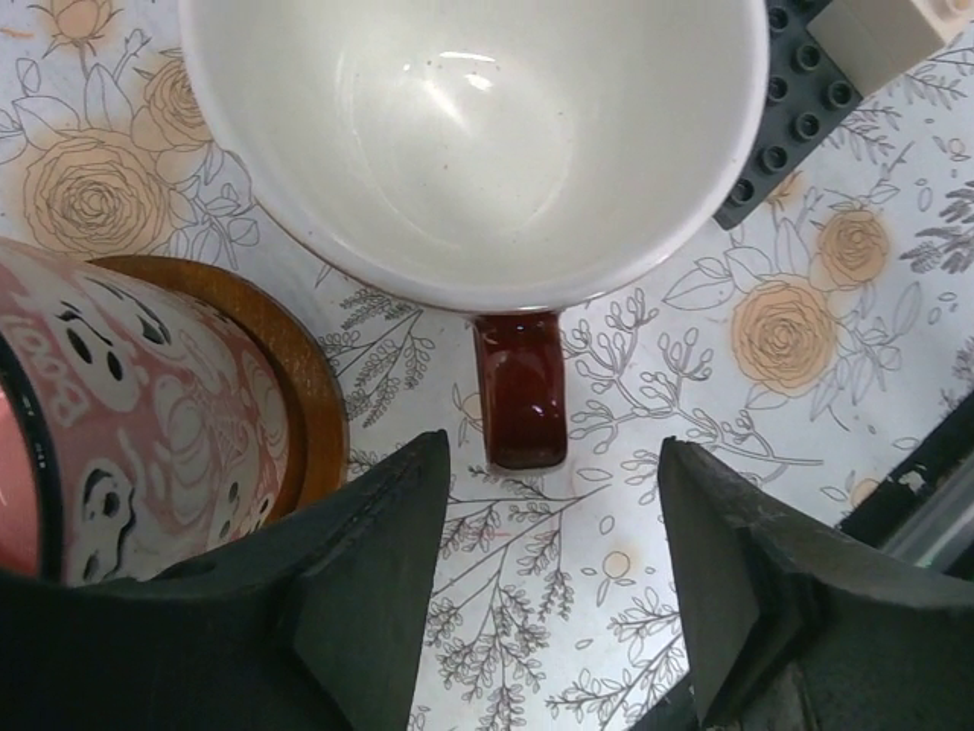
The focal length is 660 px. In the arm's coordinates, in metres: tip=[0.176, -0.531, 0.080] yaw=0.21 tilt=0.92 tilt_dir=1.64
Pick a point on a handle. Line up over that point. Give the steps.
Handle: at (519, 389)
Where the gripper would land: (553, 454)
Gap right in the image: about -0.010 m
Gap up in the image: about 0.015 m
Image right, in the arm's axes = (cos(yaw), sin(yaw)) = (cos(0.21), sin(0.21)) = (0.978, 0.208)
Image up, in the arm's axes = (-sin(yaw), cos(yaw)) = (-0.208, 0.978)
Move = gap right * image right + gap up * image up = -0.010 * (0.978, 0.208) + 0.015 * (-0.208, 0.978) = (-0.013, 0.013) m
Goal = tip + move = (0.176, -0.531) + (-0.013, 0.013) = (0.163, -0.518) m
Distance to move = sqrt((-0.013)^2 + 0.013^2) = 0.018 m
Lined up before moving (within 0.02 m)? 0.018 < 0.02, so yes
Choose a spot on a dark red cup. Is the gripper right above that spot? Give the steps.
Dark red cup: at (480, 137)
Where the gripper would land: (553, 454)
Gap right in the image: about -0.015 m
Gap up in the image: about 0.090 m
Image right, in the arm's axes = (cos(yaw), sin(yaw)) = (cos(0.21), sin(0.21)) = (0.978, 0.208)
Image up, in the arm's axes = (-sin(yaw), cos(yaw)) = (-0.208, 0.978)
Move = gap right * image right + gap up * image up = -0.015 * (0.978, 0.208) + 0.090 * (-0.208, 0.978) = (-0.033, 0.085) m
Goal = tip + move = (0.176, -0.531) + (-0.033, 0.085) = (0.143, -0.446) m
Distance to move = sqrt((-0.033)^2 + 0.085^2) = 0.091 m
Lined up (within 0.02 m)? 0.091 >= 0.02, so no
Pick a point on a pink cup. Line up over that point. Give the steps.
Pink cup: at (145, 413)
Where the gripper would land: (553, 454)
Gap right in the image: about -0.070 m
Gap up in the image: about 0.011 m
Image right, in the arm's axes = (cos(yaw), sin(yaw)) = (cos(0.21), sin(0.21)) = (0.978, 0.208)
Image up, in the arm's axes = (-sin(yaw), cos(yaw)) = (-0.208, 0.978)
Move = gap right * image right + gap up * image up = -0.070 * (0.978, 0.208) + 0.011 * (-0.208, 0.978) = (-0.071, -0.004) m
Goal = tip + move = (0.176, -0.531) + (-0.071, -0.004) = (0.105, -0.535) m
Distance to move = sqrt((-0.071)^2 + (-0.004)^2) = 0.071 m
Lined up before moving (within 0.02 m)? 0.071 >= 0.02, so no
